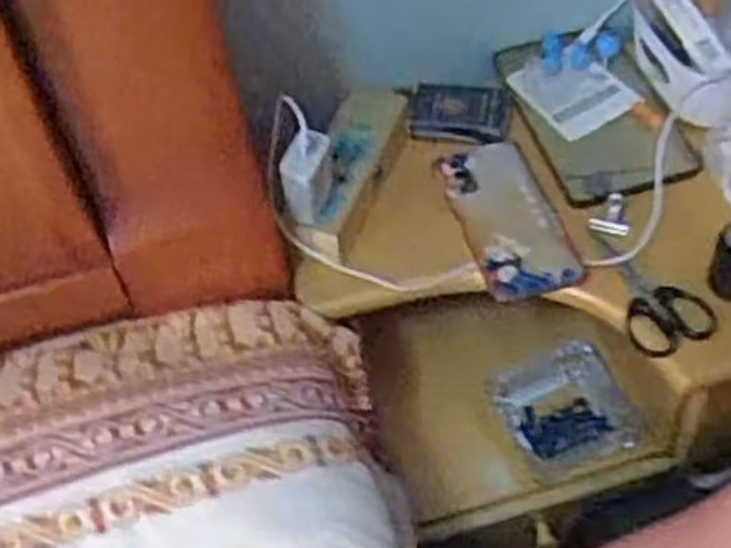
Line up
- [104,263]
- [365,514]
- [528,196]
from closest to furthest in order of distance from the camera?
[365,514] < [104,263] < [528,196]

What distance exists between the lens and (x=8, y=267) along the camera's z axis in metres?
0.717

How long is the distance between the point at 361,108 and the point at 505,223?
0.168 metres

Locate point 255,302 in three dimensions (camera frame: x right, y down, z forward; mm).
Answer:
(-84, 22, 770)

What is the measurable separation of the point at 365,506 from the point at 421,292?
20.7cm

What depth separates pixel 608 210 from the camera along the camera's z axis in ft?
2.700

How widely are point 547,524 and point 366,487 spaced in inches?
10.80

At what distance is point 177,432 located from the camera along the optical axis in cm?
67.4

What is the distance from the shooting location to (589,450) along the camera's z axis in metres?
0.869

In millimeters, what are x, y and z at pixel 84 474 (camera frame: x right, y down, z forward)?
(-185, 132, 659)

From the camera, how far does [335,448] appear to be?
2.234 ft

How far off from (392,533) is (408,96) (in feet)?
1.338

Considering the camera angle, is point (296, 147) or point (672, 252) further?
point (672, 252)

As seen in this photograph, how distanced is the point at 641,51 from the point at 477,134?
16.2 centimetres

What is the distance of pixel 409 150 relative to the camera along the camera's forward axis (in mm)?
876

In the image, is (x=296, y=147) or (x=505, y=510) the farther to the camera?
(x=505, y=510)

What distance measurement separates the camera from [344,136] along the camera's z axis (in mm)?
860

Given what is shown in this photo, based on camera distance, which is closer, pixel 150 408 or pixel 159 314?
pixel 150 408

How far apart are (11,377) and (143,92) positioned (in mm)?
228

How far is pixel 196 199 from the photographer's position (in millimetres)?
745

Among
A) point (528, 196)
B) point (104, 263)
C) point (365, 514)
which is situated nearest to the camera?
point (365, 514)

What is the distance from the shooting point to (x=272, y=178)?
30.16 inches

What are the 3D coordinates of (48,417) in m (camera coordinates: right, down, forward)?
(-0.216, 0.098, 0.685)
